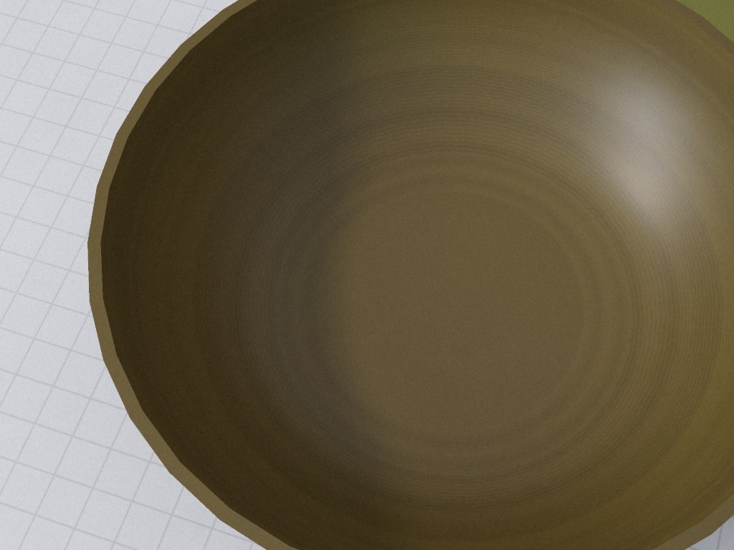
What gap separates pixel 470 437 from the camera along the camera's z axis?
27.3 cm

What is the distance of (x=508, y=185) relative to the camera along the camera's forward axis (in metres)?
0.305

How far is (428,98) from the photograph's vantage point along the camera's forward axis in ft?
1.008

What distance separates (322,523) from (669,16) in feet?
0.496

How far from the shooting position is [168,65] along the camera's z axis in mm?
271

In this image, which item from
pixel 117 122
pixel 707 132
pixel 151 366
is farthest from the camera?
pixel 117 122

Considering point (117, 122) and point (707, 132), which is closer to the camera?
point (707, 132)

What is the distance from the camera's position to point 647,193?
0.292 metres

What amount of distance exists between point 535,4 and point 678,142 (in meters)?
0.053

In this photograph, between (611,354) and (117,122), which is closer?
(611,354)

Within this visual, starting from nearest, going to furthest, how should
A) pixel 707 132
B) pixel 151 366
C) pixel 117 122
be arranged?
pixel 151 366, pixel 707 132, pixel 117 122

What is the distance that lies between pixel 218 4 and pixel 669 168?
0.146 meters

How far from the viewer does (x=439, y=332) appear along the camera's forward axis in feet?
0.939

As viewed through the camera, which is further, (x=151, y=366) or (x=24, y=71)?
(x=24, y=71)

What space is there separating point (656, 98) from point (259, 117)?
10.4 cm

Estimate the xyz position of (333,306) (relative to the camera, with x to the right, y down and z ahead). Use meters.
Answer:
(-0.009, 0.008, 0.290)

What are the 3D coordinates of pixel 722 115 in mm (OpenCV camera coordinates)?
(89, -40, 277)

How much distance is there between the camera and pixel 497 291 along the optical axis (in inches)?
11.46

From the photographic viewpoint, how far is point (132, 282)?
0.259 metres

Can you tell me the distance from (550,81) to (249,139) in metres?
0.084

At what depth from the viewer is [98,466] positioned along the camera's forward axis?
276 mm

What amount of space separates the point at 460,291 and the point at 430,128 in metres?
0.049

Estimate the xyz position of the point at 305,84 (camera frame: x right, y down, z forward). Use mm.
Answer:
(-17, -51, 299)
